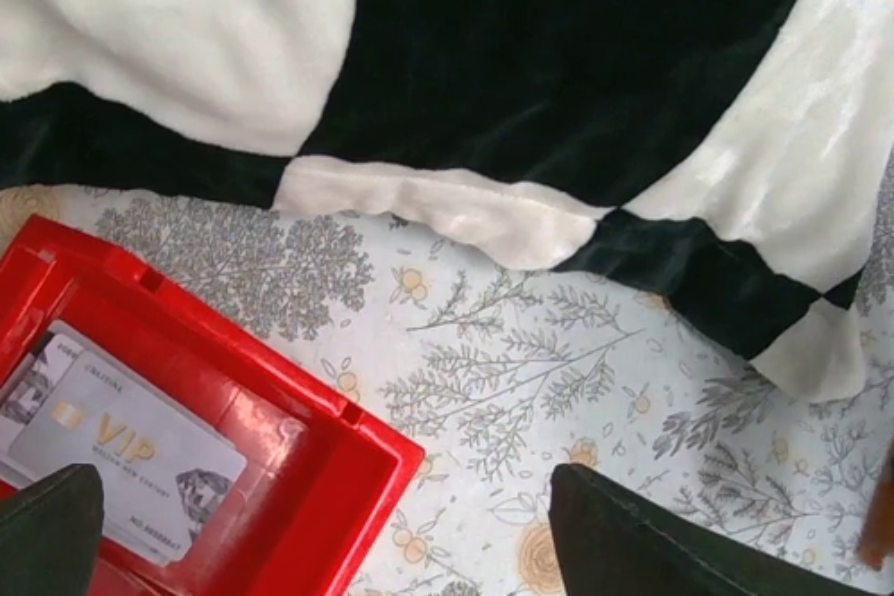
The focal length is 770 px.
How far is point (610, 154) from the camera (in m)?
0.301
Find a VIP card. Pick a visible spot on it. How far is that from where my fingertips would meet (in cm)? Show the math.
Where the fingertips would meet: pixel (329, 470), depth ≈ 14.9 cm
VIP card: pixel (115, 448), depth ≈ 32.9 cm
Ahead = object depth − fingertip depth = 32.9 − 14.9 = 18.0 cm
Right of the fingertips ≈ -9.4 cm
Down from the fingertips ≈ 1.3 cm
Total distance = √(ahead² + right² + down²) = √(18.0² + (-9.4)² + 1.3²) = 20.3 cm
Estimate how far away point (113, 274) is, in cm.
27.6
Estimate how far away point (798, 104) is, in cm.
29.3
